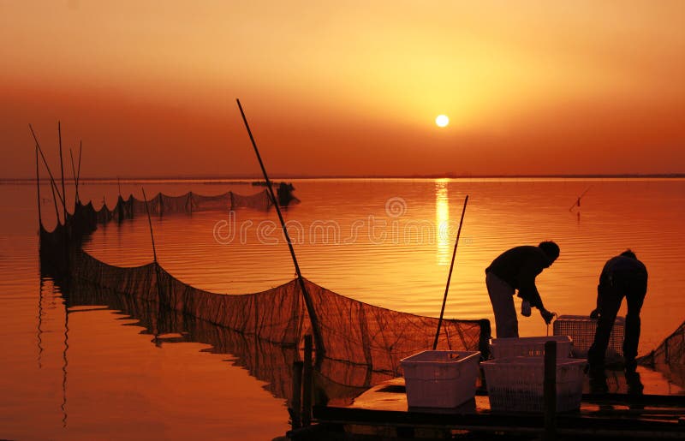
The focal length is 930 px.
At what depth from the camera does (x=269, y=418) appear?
11.8 metres

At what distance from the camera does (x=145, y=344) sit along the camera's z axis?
16.8m

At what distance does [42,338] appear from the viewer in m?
17.5

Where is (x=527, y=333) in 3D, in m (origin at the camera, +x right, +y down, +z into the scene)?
(3.25, 1.98, 16.36)

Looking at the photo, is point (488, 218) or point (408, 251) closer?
point (408, 251)

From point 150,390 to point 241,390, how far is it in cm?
132

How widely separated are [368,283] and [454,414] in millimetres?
15933

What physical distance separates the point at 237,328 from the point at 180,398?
3.57m

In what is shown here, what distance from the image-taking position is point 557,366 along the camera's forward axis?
837cm

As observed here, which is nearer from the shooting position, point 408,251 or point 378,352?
point 378,352

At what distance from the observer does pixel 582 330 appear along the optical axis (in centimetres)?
1149

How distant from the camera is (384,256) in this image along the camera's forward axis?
31672mm

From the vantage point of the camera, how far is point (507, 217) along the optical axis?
56.4 m

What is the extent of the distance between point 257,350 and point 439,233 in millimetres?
28912

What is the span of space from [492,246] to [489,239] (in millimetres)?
3310

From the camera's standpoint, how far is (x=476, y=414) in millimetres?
8352

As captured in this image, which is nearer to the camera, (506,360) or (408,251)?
(506,360)

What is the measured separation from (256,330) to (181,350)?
56.3 inches

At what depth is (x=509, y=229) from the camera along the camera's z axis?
43.8m

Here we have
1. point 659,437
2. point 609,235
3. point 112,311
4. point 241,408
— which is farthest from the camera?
point 609,235

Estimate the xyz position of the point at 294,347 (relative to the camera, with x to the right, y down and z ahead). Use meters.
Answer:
(-0.77, 2.06, 15.18)

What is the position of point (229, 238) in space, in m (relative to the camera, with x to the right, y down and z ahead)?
(-4.98, 0.79, 40.94)

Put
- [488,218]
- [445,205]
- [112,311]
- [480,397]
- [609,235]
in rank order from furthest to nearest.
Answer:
[445,205] → [488,218] → [609,235] → [112,311] → [480,397]
